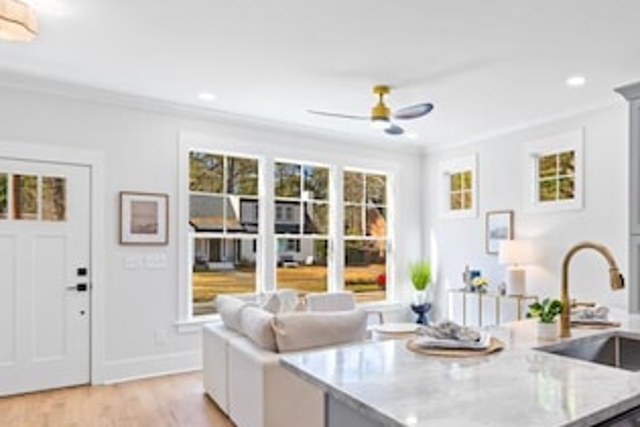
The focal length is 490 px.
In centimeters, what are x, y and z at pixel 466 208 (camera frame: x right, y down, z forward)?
(196, -5, 617)

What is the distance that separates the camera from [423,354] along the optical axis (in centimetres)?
163

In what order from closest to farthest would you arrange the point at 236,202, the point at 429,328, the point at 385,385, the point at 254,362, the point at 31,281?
1. the point at 385,385
2. the point at 429,328
3. the point at 254,362
4. the point at 31,281
5. the point at 236,202

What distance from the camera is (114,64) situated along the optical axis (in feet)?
14.8

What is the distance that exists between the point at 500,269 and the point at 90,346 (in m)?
4.31

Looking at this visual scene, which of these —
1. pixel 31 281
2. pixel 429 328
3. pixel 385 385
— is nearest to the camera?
pixel 385 385

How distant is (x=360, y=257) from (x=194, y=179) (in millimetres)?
2262

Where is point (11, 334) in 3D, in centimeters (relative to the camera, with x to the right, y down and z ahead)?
(-254, 108, 486)

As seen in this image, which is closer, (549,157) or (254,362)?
(254,362)

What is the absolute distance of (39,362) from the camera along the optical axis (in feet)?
16.2

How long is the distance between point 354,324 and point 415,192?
13.1 ft

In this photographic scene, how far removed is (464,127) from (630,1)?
3.01 meters

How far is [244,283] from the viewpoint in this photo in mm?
5954

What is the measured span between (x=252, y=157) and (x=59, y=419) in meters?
3.15

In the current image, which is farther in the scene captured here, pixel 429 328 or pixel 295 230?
pixel 295 230

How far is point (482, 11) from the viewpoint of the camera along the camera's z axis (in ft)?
9.81

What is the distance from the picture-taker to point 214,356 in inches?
164

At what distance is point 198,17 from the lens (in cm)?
350

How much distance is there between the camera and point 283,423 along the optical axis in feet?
9.90

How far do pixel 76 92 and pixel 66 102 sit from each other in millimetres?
130

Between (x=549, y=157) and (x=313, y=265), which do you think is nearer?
(x=549, y=157)

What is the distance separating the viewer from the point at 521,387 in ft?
3.97

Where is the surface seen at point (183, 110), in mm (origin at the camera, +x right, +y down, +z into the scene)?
(-1290, -1020, 5609)
